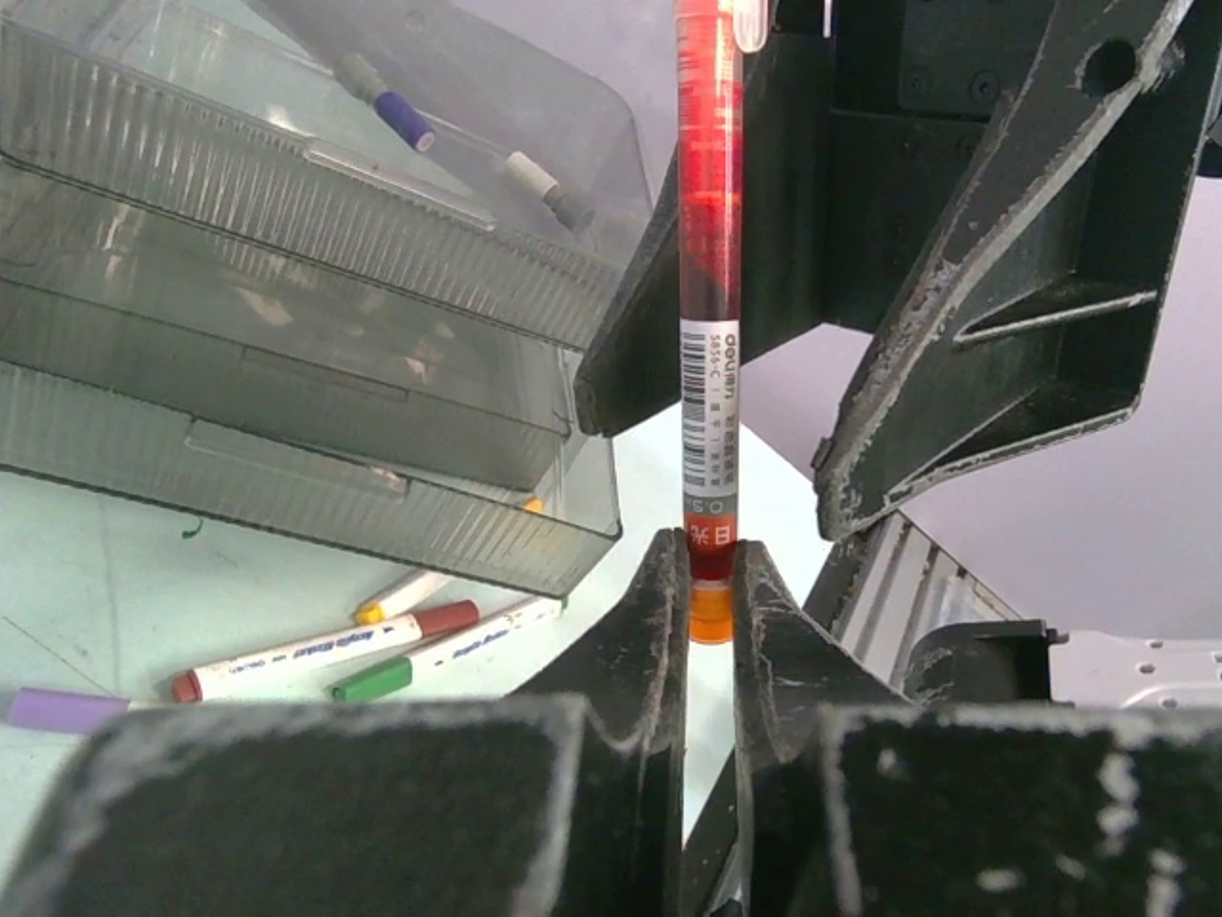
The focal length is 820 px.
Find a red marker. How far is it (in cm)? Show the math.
Position in the image: (294, 654)
Opposite edges: (172, 692), (477, 612)
Size in pixels = sqrt((477 - 172)**2 + (692 - 612)**2) = 315 px
Actual size ~ 12.0 cm
Distance = focal length * actual size / size in pixels = 820 * 12.0 / 315 = 31.2 cm
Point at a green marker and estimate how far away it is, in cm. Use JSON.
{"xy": [390, 677], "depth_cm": 33.7}
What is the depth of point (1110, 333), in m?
0.155
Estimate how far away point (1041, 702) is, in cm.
34.0
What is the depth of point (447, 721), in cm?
3.5
